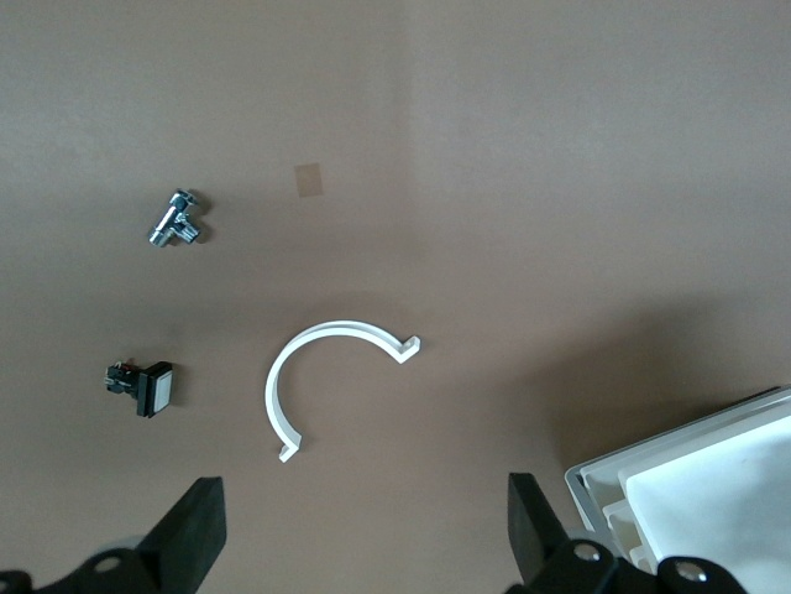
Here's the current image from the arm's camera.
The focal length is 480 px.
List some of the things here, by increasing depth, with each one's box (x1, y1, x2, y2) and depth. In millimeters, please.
silver metal tee connector: [148, 189, 200, 248], 448 mm
white curved plastic part: [264, 321, 420, 463], 488 mm

